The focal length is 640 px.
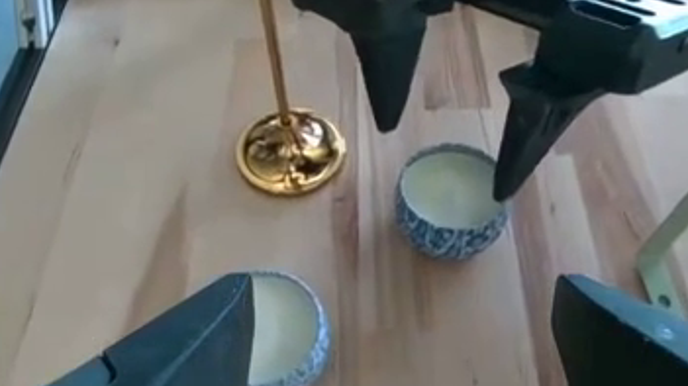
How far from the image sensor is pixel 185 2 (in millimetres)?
490

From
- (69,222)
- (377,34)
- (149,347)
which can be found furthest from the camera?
(69,222)

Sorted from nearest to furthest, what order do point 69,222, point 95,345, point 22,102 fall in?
point 95,345
point 69,222
point 22,102

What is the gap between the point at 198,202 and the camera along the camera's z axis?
0.379 m

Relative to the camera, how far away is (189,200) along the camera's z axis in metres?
0.380

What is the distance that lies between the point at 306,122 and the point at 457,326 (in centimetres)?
15.6

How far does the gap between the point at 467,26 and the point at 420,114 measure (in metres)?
0.095

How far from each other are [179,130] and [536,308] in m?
0.245

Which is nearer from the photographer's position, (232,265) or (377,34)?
(377,34)

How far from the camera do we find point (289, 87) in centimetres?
43.2

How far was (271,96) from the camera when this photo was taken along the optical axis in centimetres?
42.8

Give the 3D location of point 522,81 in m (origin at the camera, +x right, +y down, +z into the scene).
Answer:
(0.063, -0.039, 0.222)

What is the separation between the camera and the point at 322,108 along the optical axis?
0.418 m

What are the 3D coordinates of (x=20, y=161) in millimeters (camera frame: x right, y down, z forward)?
(-204, -20, 403)

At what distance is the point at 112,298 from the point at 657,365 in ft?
1.037

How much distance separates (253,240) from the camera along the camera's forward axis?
362 millimetres

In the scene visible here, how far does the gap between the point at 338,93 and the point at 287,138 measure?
0.208 ft

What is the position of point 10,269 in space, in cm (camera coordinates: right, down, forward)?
(-18.7, 4.3, 35.8)

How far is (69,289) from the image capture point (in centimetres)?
34.9

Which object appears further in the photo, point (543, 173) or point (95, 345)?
point (543, 173)

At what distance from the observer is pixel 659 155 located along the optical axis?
15.12 inches

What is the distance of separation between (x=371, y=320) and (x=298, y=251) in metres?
0.058

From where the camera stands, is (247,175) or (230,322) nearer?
(230,322)
